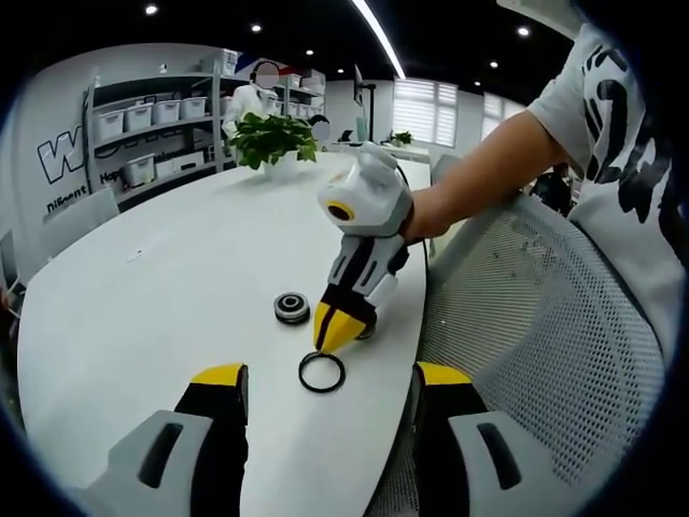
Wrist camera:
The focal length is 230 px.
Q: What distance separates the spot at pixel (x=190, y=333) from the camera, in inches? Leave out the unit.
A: 9.1
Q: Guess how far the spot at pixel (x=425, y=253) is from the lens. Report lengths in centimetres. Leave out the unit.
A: 41.0
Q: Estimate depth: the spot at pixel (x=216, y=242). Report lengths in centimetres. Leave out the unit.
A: 42.6
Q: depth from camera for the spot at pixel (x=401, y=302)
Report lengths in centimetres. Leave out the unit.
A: 30.1
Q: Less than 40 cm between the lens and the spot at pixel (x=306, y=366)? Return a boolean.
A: True
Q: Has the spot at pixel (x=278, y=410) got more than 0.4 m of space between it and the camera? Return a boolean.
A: False
